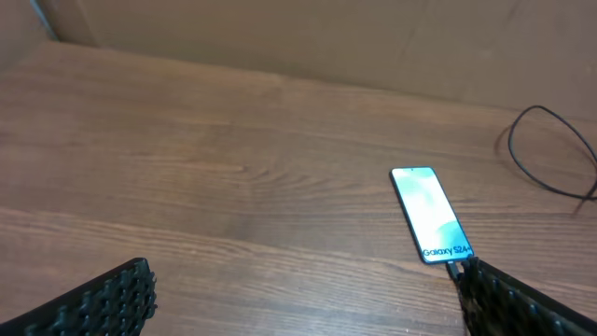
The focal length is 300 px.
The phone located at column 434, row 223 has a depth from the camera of 43.6 cm.
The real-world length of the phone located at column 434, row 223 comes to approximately 15.4 cm.
